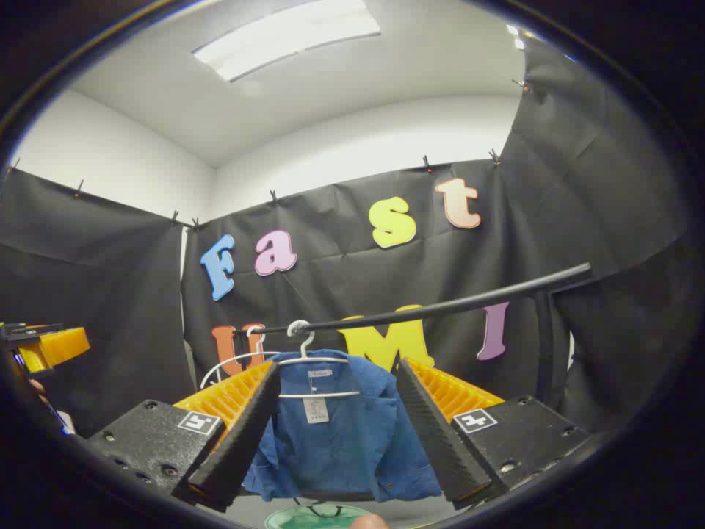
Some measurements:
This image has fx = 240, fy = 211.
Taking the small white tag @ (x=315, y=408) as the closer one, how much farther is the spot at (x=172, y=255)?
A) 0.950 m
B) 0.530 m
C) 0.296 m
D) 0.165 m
B) 0.530 m
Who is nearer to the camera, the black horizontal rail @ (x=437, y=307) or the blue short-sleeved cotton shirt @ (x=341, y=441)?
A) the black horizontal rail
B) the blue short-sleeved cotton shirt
A) the black horizontal rail
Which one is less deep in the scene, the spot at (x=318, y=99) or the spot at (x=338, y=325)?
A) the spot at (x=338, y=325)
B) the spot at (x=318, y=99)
A) the spot at (x=338, y=325)
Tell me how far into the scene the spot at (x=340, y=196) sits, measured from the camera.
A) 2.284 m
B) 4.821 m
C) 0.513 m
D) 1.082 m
D) 1.082 m
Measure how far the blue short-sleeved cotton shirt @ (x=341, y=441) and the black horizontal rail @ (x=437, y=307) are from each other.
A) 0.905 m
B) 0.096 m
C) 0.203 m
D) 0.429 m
D) 0.429 m
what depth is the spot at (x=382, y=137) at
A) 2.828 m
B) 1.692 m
B) 1.692 m
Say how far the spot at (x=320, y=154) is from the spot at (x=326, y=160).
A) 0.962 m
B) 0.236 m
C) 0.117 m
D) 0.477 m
C) 0.117 m
